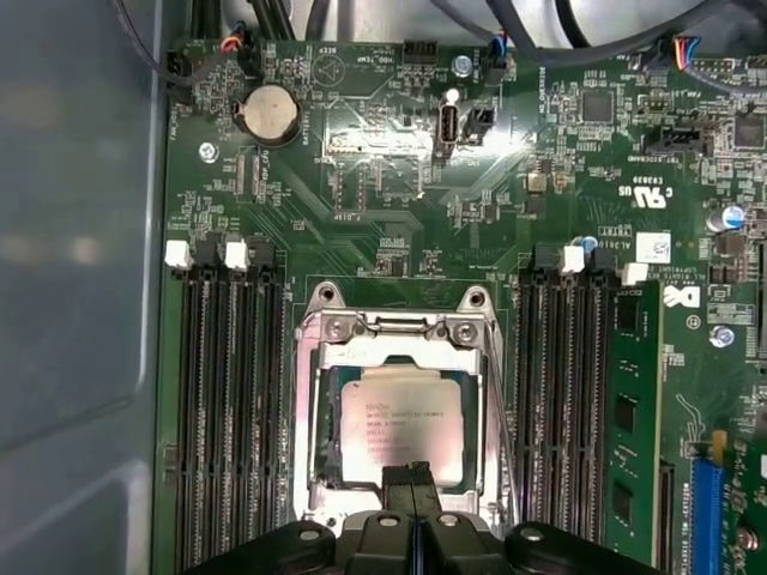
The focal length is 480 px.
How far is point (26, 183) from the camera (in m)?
0.11
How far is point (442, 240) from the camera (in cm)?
17.8
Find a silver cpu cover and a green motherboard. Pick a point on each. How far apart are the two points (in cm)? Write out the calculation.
Silver cpu cover: pixel (400, 418), depth ≈ 16.9 cm
Green motherboard: pixel (398, 179), depth ≈ 17.9 cm
Gap in the image plane ≈ 8.7 cm
Depth gap = 17.9 − 16.9 = 1.0 cm
Total distance = √(gap in the image plane² + depth gap²) = √(8.7² + 1.0²) = 8.8 cm
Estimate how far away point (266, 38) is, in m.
0.19
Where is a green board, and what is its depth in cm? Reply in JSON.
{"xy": [357, 209], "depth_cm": 17.8}
